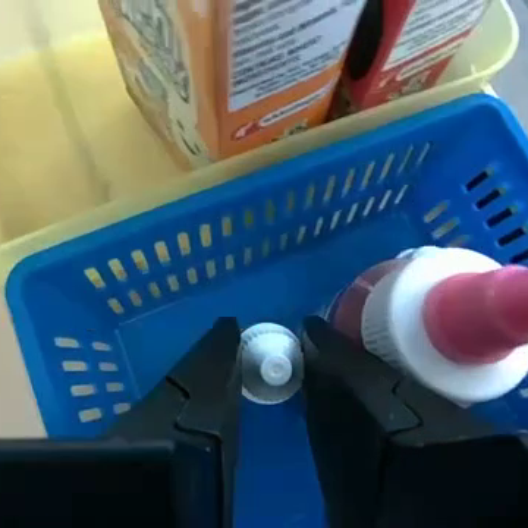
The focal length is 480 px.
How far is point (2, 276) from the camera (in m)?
0.12
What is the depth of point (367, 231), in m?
0.19
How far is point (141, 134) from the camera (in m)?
0.20
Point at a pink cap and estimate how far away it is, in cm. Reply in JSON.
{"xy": [495, 310], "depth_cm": 6.5}
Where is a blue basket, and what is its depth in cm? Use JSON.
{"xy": [247, 251], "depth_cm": 16.5}
